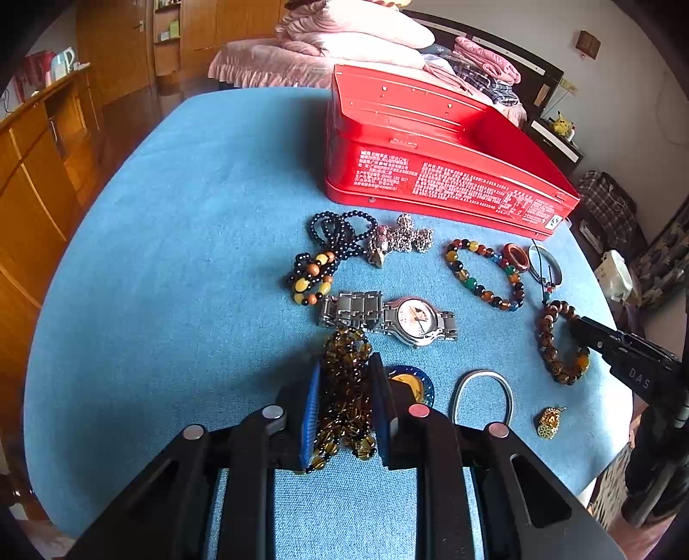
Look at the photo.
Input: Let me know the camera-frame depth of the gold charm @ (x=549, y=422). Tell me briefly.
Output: Close to 12.1 centimetres.
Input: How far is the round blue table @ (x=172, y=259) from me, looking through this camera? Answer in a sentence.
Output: That's 14.3 centimetres.
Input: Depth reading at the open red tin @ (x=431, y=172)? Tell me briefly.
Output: Close to 16.3 centimetres.
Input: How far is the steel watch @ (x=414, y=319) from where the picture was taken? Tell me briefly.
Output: About 14.2 centimetres.
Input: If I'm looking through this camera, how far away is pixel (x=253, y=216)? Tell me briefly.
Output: Estimated at 17.0 centimetres.
